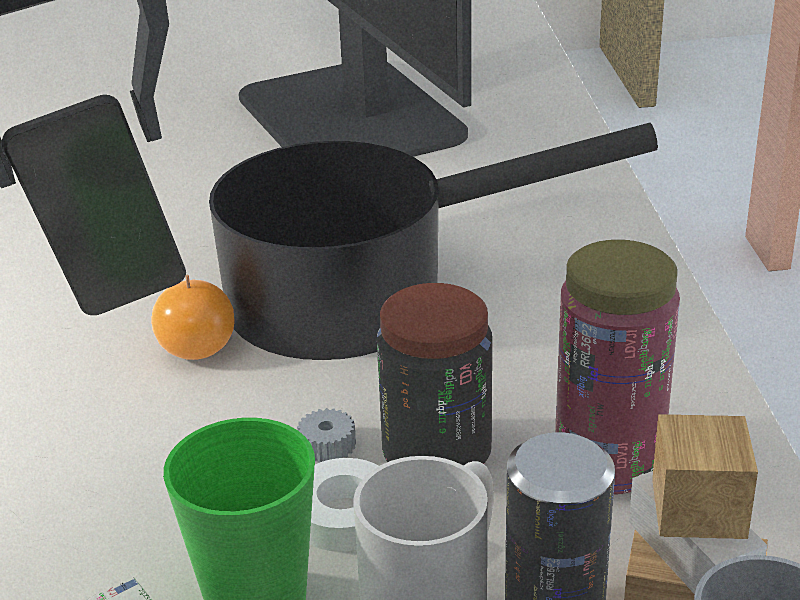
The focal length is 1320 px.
width across the phone: 6.8 centimeters
the pot/the mug near [423, 514] farther from lens: the pot
the phone z distance from camera: 76.6 centimeters
